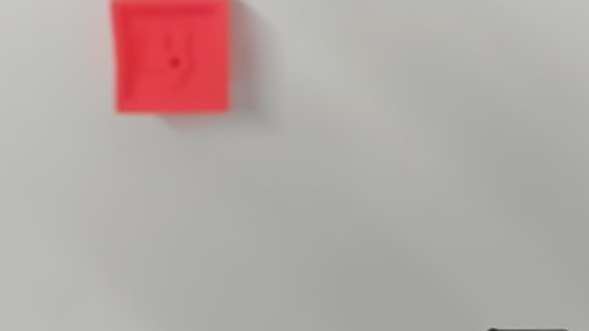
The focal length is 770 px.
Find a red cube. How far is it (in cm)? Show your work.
Pixel: (169, 31)
Edges: (115, 51), (227, 51)
Span in pixels = 227 − 115 = 112 px
Actual span ≈ 5.2 cm
Distance from the camera = focal length × actual span ÷ span in pixels = 770 × 5.2 ÷ 112 = 35.8 cm
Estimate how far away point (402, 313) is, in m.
0.450
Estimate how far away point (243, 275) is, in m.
0.444
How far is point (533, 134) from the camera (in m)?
0.421
